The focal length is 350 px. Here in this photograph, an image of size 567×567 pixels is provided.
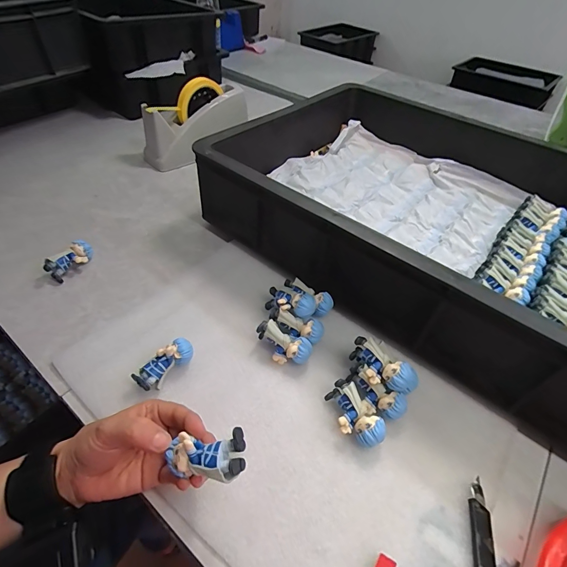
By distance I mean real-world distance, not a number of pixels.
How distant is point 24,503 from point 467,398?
405mm

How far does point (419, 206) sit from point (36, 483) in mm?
559

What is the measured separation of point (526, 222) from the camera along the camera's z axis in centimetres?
50.1

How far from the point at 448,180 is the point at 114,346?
1.867 feet

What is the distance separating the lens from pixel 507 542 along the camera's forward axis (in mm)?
285

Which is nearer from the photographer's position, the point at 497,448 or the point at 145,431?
the point at 145,431

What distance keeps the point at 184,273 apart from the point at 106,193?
231mm

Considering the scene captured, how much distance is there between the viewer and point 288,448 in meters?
0.322

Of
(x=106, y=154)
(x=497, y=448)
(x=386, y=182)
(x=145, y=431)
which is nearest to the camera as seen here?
(x=145, y=431)

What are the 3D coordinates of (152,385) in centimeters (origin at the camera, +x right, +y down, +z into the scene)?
(-13.1, 10.2, 34.4)

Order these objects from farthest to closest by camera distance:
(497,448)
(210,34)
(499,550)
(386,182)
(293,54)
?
1. (293,54)
2. (210,34)
3. (386,182)
4. (497,448)
5. (499,550)

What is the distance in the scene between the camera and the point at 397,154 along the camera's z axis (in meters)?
0.649

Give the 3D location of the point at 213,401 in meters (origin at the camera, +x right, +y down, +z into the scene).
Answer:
(-0.070, 0.119, 0.347)

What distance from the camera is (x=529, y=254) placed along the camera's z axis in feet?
1.491

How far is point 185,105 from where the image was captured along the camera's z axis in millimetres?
613

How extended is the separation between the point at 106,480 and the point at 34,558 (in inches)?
2.45

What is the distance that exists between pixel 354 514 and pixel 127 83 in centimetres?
85.7

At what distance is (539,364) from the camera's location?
11.76 inches

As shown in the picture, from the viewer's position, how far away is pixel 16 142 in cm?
70.9

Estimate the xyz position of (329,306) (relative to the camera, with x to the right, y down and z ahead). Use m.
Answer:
(0.055, 0.027, 0.415)

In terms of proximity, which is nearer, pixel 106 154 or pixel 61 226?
pixel 61 226

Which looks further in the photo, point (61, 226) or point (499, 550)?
point (61, 226)

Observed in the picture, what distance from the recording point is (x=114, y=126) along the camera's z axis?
761mm
